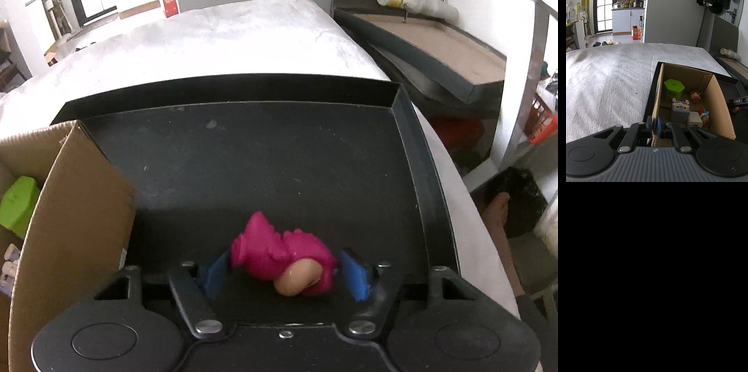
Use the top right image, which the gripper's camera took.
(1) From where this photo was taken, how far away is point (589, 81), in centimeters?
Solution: 31.5 cm
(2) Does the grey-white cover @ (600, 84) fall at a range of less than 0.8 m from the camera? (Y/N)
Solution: Y
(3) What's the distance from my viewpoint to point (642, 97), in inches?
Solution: 11.4 in
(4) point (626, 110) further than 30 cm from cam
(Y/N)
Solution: N
